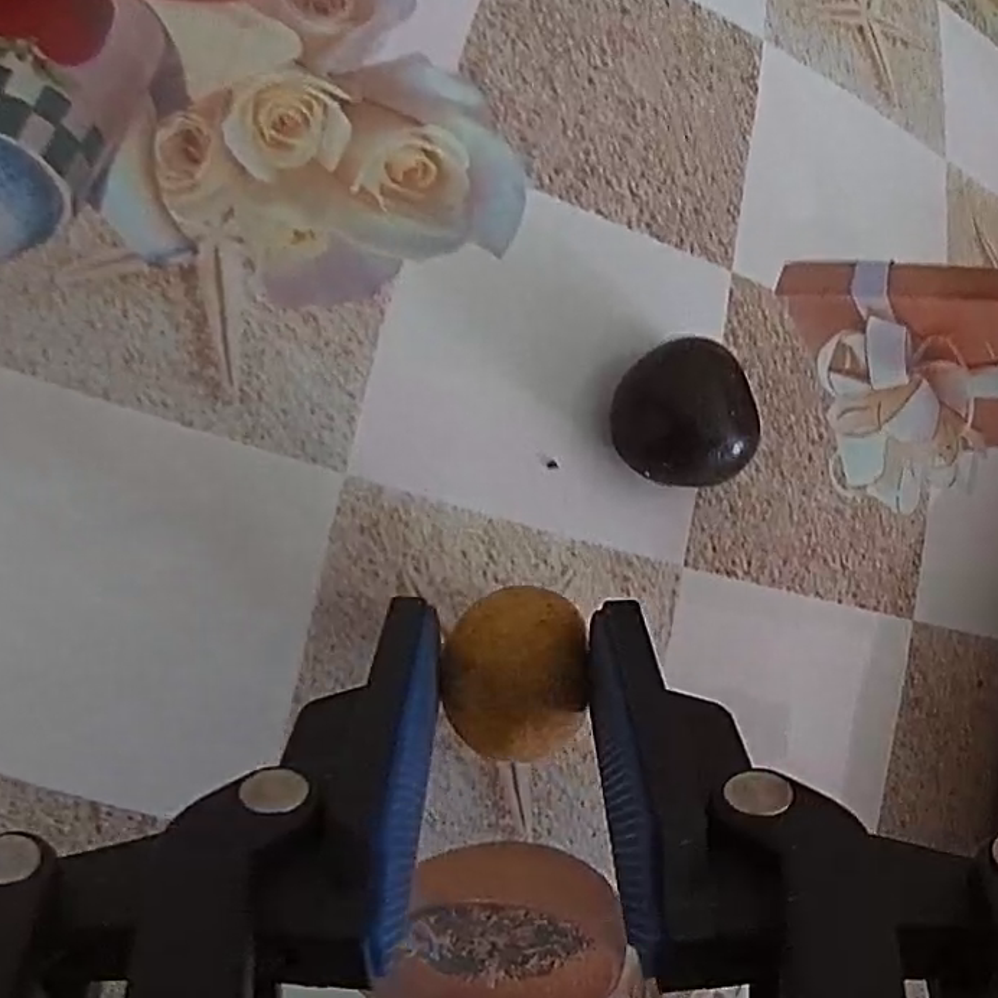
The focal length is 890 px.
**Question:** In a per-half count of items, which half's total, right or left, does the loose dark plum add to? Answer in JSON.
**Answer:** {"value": "right"}

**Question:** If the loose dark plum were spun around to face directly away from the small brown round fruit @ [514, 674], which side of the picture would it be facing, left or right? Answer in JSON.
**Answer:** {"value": "right"}

